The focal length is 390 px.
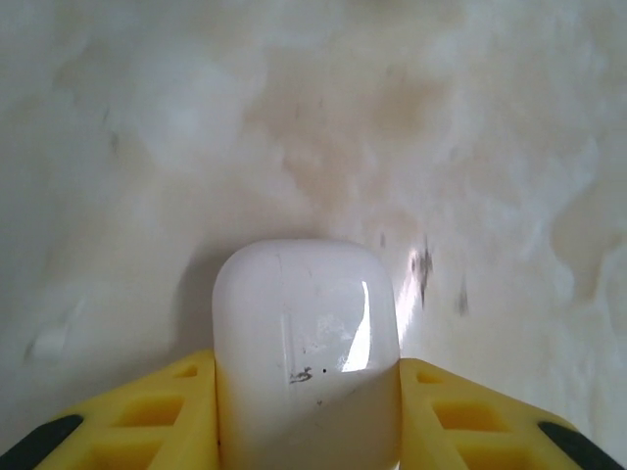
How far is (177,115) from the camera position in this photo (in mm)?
107

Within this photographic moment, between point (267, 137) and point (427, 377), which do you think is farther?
point (267, 137)

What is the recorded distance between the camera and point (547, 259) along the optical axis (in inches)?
5.01

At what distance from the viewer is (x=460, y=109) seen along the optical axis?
5.07 inches

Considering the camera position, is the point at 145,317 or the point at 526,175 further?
the point at 526,175

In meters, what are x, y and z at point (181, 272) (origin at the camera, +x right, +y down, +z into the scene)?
(-0.033, 0.009, 0.100)

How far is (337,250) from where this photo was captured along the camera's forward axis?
90mm

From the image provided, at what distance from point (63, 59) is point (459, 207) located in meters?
0.122

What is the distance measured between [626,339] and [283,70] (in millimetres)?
144

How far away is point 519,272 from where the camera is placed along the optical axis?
12.4 cm

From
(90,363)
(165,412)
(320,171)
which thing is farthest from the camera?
(320,171)

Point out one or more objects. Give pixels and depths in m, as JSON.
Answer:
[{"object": "case", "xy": [303, 313], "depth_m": 0.083}, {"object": "table", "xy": [294, 117], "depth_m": 0.115}]

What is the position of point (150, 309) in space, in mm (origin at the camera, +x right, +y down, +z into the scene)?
(-40, 18, 97)

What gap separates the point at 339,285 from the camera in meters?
0.086

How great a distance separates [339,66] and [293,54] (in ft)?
0.049

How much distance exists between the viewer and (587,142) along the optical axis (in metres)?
0.140

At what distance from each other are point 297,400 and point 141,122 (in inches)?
3.21

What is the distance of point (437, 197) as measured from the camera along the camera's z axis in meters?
0.121
